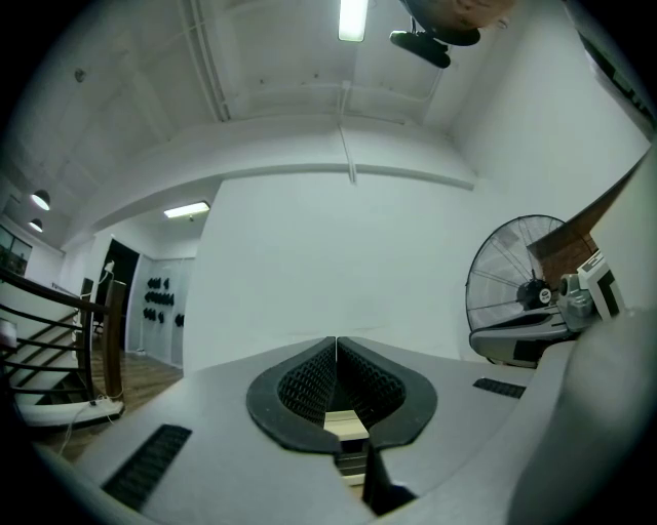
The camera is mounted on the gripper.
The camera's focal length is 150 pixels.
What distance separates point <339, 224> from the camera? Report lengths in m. 0.892 m
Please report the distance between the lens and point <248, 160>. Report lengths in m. 1.018 m
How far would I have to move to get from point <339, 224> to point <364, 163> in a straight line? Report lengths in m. 0.570 m
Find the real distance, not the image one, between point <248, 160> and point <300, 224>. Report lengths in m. 0.762 m
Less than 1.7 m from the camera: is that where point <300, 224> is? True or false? True
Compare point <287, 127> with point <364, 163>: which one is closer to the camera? Point <364, 163>
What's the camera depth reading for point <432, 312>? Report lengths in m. 0.746 m
